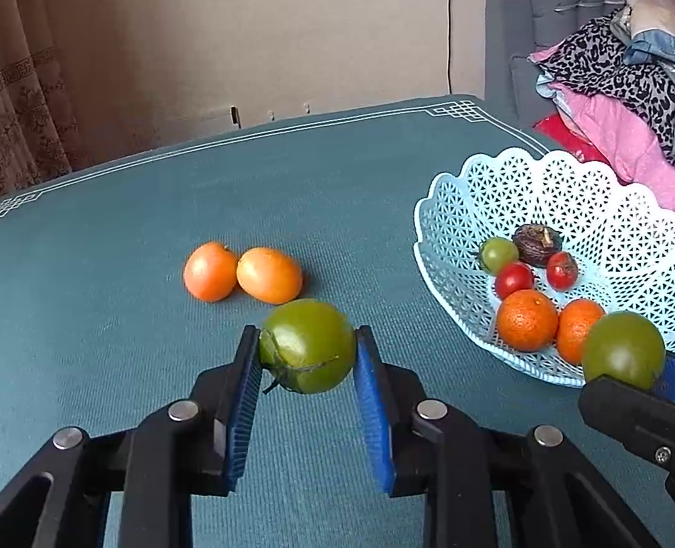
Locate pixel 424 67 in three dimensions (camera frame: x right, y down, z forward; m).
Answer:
(0.376, -0.846, 1.414)

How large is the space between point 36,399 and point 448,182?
0.335m

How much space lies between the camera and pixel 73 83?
100.2 cm

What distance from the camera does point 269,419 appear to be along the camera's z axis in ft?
0.668

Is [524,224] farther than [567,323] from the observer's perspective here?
Yes

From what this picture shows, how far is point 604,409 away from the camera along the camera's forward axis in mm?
98

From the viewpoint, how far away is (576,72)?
1134 millimetres

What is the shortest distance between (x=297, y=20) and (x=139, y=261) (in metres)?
1.229

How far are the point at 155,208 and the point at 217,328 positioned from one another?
7.13 inches

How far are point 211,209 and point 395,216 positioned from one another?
0.562 ft

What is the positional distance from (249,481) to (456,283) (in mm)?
174

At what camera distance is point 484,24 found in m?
1.347

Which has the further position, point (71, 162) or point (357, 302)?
point (71, 162)

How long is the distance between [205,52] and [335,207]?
1.143 metres

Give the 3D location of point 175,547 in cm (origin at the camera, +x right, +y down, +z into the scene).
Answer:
(-2.3, 4.3, 4.4)

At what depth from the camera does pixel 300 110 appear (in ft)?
4.533

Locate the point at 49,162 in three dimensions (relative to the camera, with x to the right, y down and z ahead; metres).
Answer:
(-0.784, -0.294, 0.811)

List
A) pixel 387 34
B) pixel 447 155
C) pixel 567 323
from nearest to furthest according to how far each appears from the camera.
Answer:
pixel 567 323
pixel 447 155
pixel 387 34

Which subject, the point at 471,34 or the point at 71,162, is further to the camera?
the point at 471,34

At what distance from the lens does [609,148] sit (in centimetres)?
105.7

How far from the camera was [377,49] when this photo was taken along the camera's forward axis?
1.312 m

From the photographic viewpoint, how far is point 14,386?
0.201 meters

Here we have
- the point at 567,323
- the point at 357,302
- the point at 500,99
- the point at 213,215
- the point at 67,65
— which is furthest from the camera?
the point at 500,99
